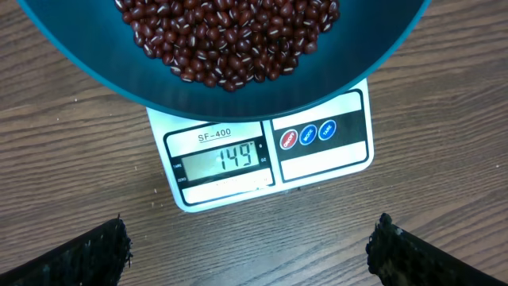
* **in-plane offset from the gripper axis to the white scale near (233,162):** Left: 1 cm / down: 2 cm
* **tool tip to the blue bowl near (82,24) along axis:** 5 cm
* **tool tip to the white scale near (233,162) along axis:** 9 cm
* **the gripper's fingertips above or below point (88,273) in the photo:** Above
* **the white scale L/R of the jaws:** Left
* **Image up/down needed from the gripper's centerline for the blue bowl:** Up
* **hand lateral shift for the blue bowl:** Left: 7 cm
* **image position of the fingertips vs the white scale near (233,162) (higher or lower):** Lower
